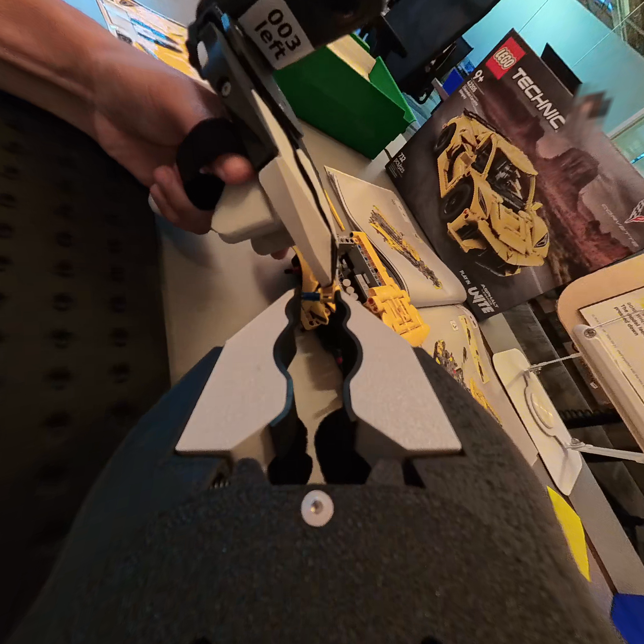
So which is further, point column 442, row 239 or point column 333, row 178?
point column 442, row 239

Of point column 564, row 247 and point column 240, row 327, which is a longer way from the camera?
point column 564, row 247

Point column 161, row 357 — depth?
16.7 centimeters

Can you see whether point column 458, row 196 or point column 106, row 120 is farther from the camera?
point column 458, row 196

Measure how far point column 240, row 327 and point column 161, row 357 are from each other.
6.7 centimeters

